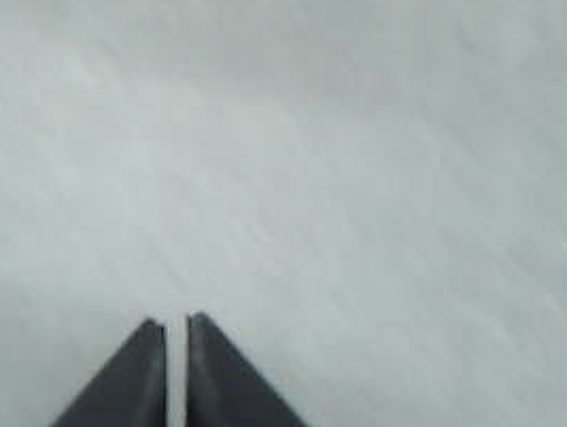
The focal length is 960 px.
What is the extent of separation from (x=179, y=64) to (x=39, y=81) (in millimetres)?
61

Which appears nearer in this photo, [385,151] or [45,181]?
[45,181]

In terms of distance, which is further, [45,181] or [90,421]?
[45,181]

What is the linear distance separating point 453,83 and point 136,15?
0.144m

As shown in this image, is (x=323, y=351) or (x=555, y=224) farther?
(x=555, y=224)

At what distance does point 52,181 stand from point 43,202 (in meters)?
0.010

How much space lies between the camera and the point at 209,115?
39.8 cm

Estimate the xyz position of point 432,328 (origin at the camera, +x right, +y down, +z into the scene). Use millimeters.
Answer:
(53, 41, 363)

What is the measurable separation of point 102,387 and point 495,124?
34.4cm

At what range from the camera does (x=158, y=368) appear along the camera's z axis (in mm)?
111

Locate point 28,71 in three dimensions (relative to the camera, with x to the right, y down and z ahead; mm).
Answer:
(-107, -59, 392)

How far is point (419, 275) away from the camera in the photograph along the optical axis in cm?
37.5

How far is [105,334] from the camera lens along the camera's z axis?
1.098 feet

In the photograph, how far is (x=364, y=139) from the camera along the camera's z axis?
1.334 feet

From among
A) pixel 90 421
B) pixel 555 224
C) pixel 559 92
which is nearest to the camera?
pixel 90 421

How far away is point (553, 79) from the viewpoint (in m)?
0.447

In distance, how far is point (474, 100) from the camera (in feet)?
1.416

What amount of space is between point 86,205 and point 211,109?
7.2 centimetres

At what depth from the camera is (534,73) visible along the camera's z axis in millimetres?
448

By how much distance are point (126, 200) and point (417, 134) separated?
12.9cm

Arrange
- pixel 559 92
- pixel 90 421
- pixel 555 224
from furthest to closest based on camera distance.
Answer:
1. pixel 559 92
2. pixel 555 224
3. pixel 90 421

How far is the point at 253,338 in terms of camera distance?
1.136ft

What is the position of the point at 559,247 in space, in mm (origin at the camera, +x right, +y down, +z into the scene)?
(107, 12, 395)
